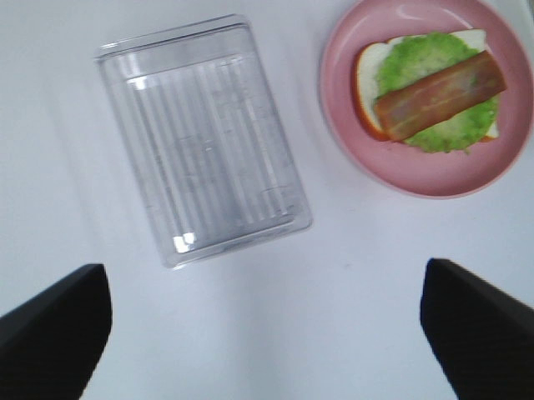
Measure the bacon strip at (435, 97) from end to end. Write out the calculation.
Real size ≈ 12.2 cm
Endpoints: (380, 123), (498, 68)
Apparent size = √((498 - 380)² + (123 - 68)²) = 130 px
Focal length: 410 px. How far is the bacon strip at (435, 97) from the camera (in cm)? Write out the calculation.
Distance = focal length × real size / apparent size = 410 × 12.2 / 130 = 38.5 cm
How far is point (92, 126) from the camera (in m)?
0.385
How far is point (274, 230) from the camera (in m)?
0.397
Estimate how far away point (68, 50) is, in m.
0.385
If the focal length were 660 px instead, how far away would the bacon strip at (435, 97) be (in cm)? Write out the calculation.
Distance = focal length × real size / apparent size = 660 × 12.2 / 130 = 61.9 cm
